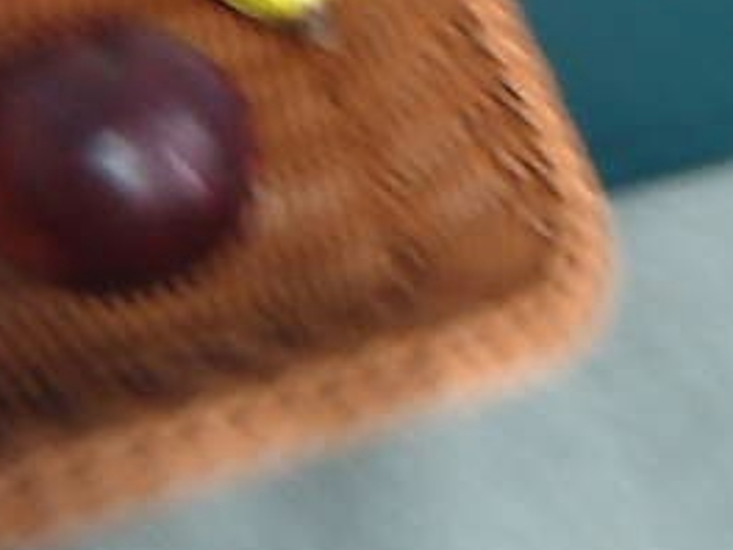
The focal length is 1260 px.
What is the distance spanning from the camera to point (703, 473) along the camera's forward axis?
1.141 ft

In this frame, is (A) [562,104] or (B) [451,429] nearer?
(B) [451,429]

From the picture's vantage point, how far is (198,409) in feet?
0.846

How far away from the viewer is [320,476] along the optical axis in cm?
32.2

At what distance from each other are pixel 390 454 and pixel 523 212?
0.243 ft

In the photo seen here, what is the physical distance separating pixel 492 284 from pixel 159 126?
0.087 metres

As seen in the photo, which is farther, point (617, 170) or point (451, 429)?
point (617, 170)

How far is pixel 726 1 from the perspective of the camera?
0.411 meters

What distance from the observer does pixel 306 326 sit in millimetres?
328

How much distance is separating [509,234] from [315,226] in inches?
2.30

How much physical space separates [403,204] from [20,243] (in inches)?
3.98

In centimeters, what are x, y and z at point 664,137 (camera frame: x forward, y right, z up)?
(38.4, 9.2, 4.3)

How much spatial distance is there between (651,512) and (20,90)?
0.633 ft

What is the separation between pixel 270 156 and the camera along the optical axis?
0.343m

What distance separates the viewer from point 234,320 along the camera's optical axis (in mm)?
325

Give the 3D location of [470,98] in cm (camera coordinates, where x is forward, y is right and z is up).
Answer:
(31.6, 2.6, 4.4)

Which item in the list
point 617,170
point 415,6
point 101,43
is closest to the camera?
point 101,43

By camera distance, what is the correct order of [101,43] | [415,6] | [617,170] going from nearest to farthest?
1. [101,43]
2. [415,6]
3. [617,170]

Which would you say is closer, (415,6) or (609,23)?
(415,6)

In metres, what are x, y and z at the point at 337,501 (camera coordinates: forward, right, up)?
(0.321, -0.007, -0.057)

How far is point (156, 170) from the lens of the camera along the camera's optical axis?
0.268 meters

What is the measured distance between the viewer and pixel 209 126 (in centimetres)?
27.5
